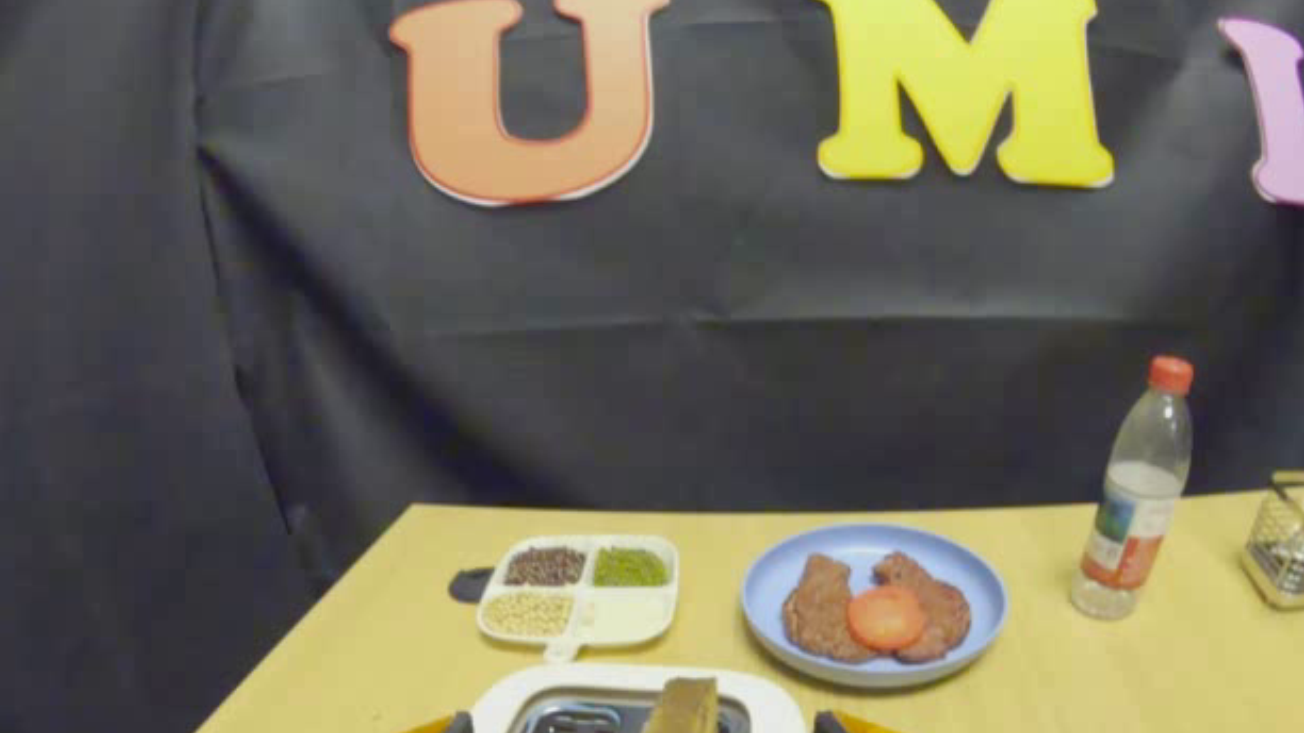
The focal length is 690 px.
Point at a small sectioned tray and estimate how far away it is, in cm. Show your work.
Pixel: (548, 604)
Endpoints: (480, 598), (676, 598)
Apparent size = 676 - 480 = 196 px
Actual size ≈ 16.1 cm
Distance = focal length × actual size / apparent size = 690 × 16.1 / 196 = 56.7 cm
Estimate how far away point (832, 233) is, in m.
0.697
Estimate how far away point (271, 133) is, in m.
0.666
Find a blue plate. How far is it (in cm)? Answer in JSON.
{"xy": [859, 540], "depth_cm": 58.4}
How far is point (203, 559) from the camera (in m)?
0.706
